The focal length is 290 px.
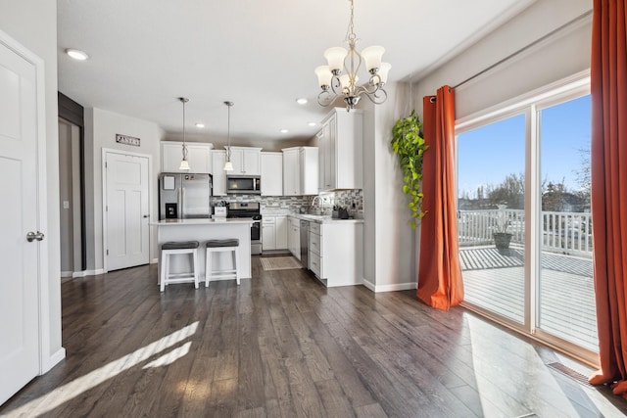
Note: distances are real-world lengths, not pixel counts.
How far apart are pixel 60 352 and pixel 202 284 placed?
6.51 ft

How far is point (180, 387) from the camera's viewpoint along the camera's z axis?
1.75 meters

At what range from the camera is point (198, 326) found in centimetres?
263

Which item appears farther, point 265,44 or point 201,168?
point 201,168

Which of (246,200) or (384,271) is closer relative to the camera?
(384,271)

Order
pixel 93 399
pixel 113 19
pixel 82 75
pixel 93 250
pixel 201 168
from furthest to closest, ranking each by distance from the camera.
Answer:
1. pixel 201 168
2. pixel 93 250
3. pixel 82 75
4. pixel 113 19
5. pixel 93 399

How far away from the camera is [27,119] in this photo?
1.79 meters

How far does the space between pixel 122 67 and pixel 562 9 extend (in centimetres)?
402

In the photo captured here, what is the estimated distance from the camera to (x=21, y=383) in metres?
1.72

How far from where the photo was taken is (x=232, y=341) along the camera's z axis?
2.35m

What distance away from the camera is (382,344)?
2289mm

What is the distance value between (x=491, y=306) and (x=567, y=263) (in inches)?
34.0

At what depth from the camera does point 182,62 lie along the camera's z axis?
3.07 m

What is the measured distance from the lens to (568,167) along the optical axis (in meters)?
2.18

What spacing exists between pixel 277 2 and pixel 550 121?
2324 mm

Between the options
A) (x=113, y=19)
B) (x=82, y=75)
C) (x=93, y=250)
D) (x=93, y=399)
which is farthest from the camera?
(x=93, y=250)

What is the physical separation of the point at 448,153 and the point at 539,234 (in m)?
1.10

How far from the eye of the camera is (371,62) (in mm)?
1935

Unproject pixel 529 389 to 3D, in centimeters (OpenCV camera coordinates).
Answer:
(130, 108, 172)

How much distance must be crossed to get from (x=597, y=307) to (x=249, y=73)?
368 cm

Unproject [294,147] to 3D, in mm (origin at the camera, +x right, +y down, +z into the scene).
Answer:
(-450, -1453, 6766)

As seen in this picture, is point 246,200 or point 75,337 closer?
point 75,337

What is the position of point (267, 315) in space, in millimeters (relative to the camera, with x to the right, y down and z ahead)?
(-457, 1072, 2887)
